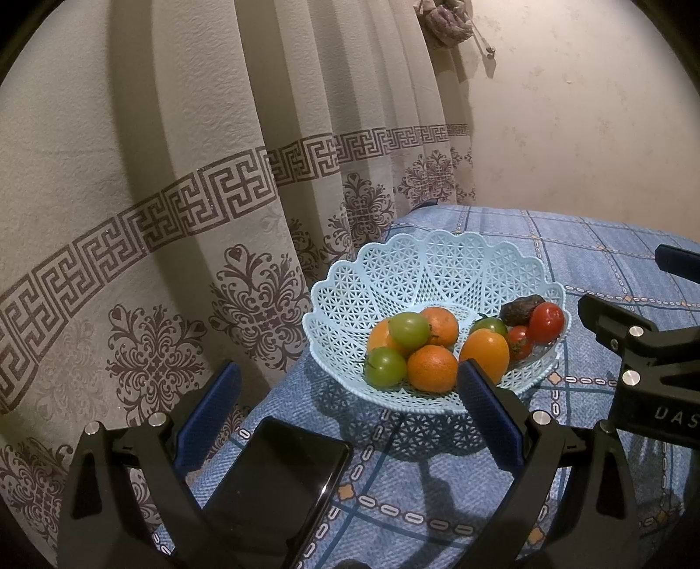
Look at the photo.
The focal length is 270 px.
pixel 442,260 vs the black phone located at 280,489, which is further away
Pixel 442,260 is the more distant one.
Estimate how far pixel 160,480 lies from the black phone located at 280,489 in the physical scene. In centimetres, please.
Approximately 12.7cm.
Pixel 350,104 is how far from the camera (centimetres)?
The depth is 35.9cm.
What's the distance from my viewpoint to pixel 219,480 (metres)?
The depth is 0.147m.
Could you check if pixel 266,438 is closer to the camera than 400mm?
yes
